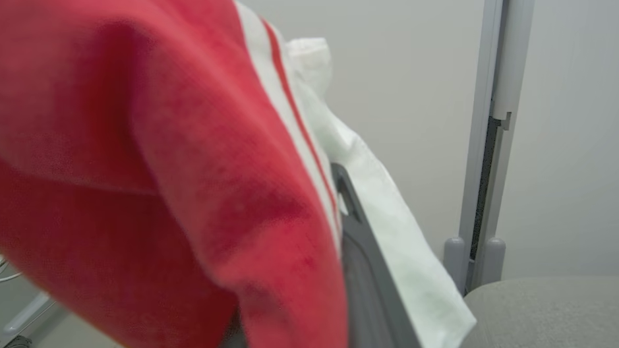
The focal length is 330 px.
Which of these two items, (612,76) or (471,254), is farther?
(471,254)

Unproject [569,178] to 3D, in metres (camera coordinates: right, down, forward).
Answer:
(0.495, 0.010, 0.582)

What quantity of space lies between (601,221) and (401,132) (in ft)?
1.463

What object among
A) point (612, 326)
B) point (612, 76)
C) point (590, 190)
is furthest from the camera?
point (590, 190)

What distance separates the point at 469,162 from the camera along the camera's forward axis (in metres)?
0.599

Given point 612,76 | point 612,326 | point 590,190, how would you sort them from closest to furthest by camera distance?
1. point 612,326
2. point 612,76
3. point 590,190

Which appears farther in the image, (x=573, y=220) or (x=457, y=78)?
(x=573, y=220)

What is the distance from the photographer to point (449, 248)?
26.41 inches

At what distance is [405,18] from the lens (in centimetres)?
51.8

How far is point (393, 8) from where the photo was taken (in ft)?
1.688

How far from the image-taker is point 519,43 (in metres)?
0.508

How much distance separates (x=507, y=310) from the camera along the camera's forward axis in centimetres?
35.3

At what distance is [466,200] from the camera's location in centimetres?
63.0

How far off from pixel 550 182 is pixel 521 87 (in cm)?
20.1

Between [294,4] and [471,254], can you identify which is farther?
[471,254]

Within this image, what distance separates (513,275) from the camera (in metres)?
0.682

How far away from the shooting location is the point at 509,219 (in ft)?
2.076

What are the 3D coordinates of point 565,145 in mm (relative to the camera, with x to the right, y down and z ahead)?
(468, -51, 559)

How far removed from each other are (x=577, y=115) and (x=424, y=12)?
332 mm

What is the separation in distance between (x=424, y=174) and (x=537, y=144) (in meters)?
0.210

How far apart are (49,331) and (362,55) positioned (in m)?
0.968

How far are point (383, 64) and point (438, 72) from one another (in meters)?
0.096

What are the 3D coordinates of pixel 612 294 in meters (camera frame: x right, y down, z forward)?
(0.341, 0.137, 0.341)
